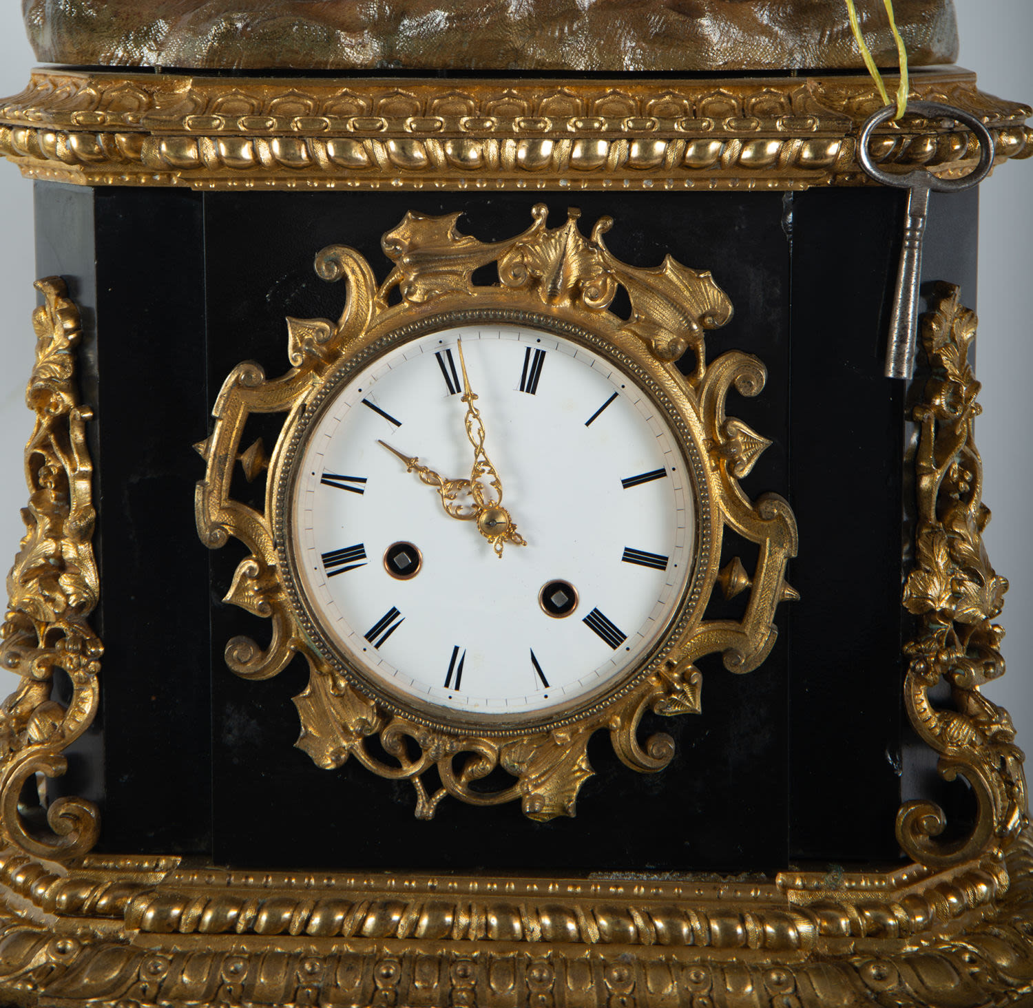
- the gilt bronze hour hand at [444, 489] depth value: 46.0 cm.
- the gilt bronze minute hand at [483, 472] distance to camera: 46.0 cm.
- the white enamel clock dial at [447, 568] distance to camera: 46.4 cm.
